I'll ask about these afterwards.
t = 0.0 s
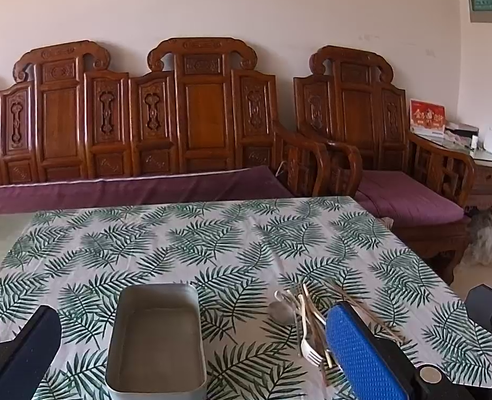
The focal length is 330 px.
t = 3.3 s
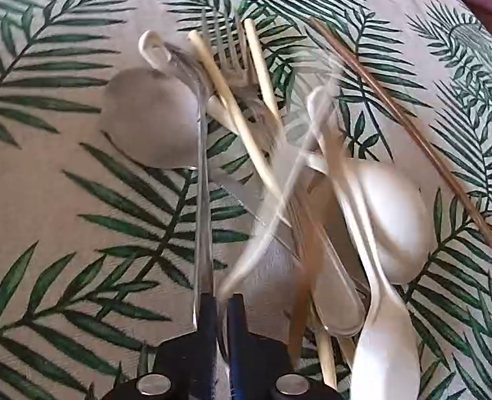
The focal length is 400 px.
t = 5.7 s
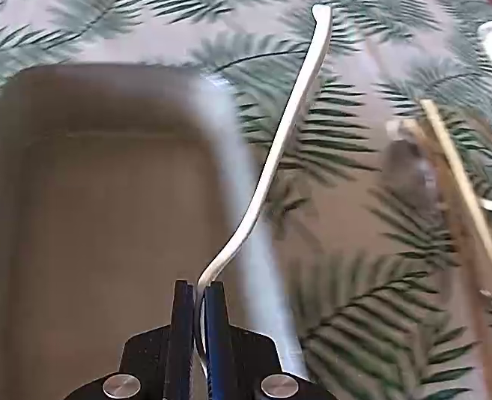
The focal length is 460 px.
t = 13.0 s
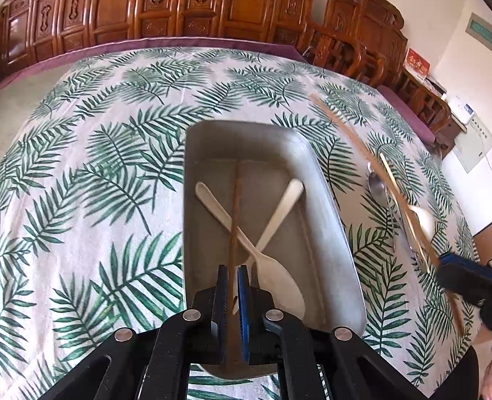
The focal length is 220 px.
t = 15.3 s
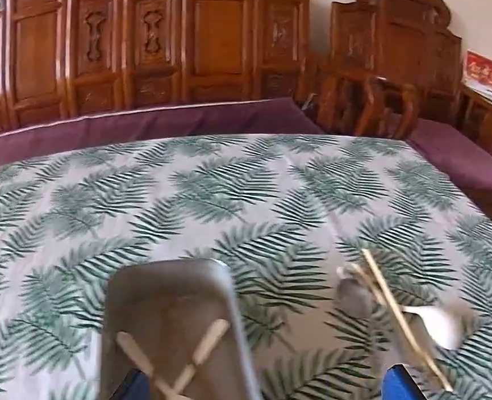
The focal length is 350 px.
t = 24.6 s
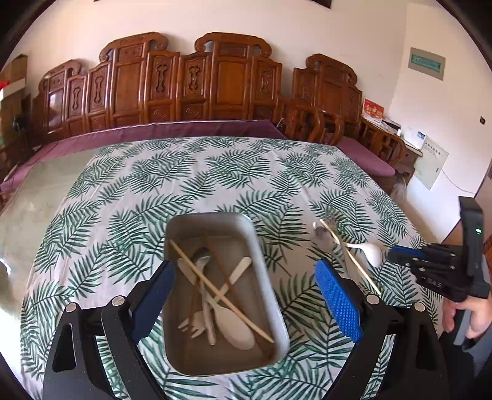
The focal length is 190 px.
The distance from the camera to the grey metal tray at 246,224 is 28 centimetres.
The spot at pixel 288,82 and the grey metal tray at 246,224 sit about 133 centimetres from each other.
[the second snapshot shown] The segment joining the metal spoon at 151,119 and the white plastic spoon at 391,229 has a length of 11 centimetres.
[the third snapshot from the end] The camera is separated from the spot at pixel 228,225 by 20 centimetres.
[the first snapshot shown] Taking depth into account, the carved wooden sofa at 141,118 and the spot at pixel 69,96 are 38 centimetres apart.
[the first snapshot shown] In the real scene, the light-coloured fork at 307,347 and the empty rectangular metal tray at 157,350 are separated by 22 centimetres, point to point.
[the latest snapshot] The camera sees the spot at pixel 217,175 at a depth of 44 centimetres.
